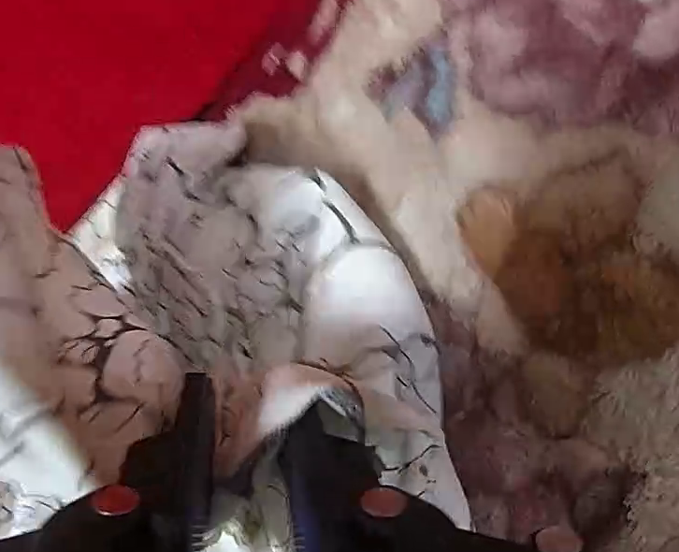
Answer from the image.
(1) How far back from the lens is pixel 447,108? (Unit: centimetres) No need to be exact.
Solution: 18 cm
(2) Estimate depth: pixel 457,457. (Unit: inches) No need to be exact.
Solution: 6 in
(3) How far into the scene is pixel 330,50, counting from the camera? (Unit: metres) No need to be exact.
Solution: 0.24 m
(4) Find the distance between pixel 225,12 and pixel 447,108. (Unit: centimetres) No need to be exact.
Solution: 24 cm
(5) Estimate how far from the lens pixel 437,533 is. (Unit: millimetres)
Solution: 75 mm
